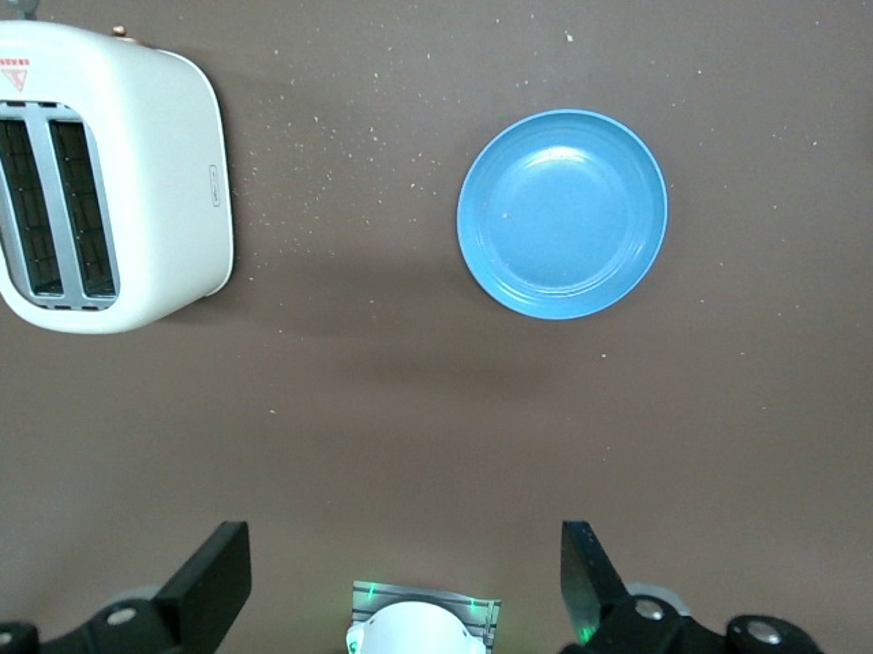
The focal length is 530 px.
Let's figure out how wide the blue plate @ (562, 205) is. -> 19.6 centimeters.
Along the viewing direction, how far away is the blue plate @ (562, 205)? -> 51.4 centimeters.
